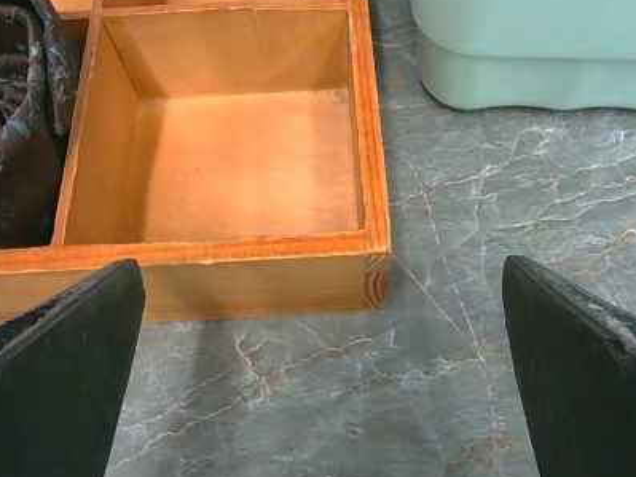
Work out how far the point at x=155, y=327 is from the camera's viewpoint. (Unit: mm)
Relative to the camera, the point at x=155, y=327 sits at a depth of 204 mm.

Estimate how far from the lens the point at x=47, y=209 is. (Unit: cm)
Seen from the camera, the point at x=47, y=209 lies at a depth of 17.3 cm.

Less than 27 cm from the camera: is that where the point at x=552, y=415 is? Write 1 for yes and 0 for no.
1

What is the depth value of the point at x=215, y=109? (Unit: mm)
The distance from the camera to the point at x=215, y=109 is 233 mm.

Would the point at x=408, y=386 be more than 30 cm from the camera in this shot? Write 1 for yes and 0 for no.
0

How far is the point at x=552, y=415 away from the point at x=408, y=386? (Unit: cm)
The straight-line distance between the point at x=552, y=415 and the point at x=408, y=386 is 7.6 cm.

